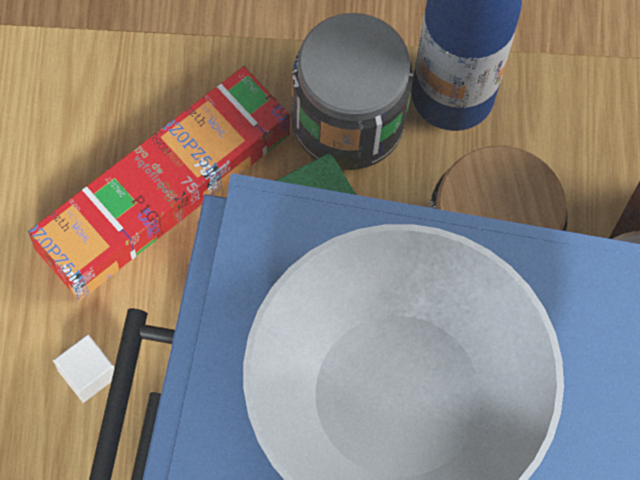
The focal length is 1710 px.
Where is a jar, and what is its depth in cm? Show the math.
Location: (351, 90)
Edge pixels: (292, 91), (410, 91)
Size in the image = 410 - 292 = 118 px
Actual size ≈ 7.8 cm
Depth = focal length × actual size / size in the image = 1710 × 7.8 / 118 = 113.0 cm
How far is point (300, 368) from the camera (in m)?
0.775
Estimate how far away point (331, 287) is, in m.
0.778
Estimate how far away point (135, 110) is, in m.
1.200
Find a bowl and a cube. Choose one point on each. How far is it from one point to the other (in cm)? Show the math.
Bowl: at (403, 362), depth ≈ 78.4 cm
Cube: at (85, 368), depth ≈ 110.6 cm
Gap across the image ≈ 19.2 cm
Depth gap = 110.6 - 78.4 = 32.2 cm
Total distance = √(gap across the image² + depth gap²) = √(19.2² + 32.2²) = 37.5 cm
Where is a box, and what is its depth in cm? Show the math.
Location: (160, 182)
Edge pixels: (51, 267), (271, 95)
Size in the image = √((271 - 51)² + (267 - 95)²) = 279 px
Actual size ≈ 18.9 cm
Depth = focal length × actual size / size in the image = 1710 × 18.9 / 279 = 115.8 cm
